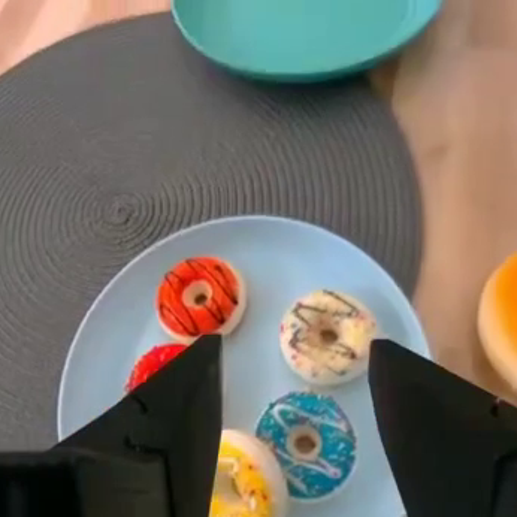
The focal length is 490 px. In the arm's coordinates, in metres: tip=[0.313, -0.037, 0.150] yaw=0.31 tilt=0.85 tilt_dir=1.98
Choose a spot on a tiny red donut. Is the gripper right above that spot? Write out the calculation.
Tiny red donut: pixel (199, 299)
Spot straight below the gripper: (310, 448)
Offset right in the picture ≈ -0.055 m
Offset up in the picture ≈ 0.077 m
Picture right, in the arm's axes = (cos(yaw), sin(yaw)) = (cos(0.31), sin(0.31)) = (0.952, 0.305)
Picture up, in the arm's axes = (-sin(yaw), cos(yaw)) = (-0.305, 0.952)
Move = offset right × picture right + offset up × picture up = -0.055 × (0.952, 0.305) + 0.077 × (-0.305, 0.952) = (-0.076, 0.057) m
Goal = tip + move = (0.313, -0.037) + (-0.076, 0.057) = (0.237, 0.020) m
Distance to move = √((-0.076)² + 0.057²) = 0.095 m
Lined up (within 0.02 m)? 0.095 ≥ 0.02, so no
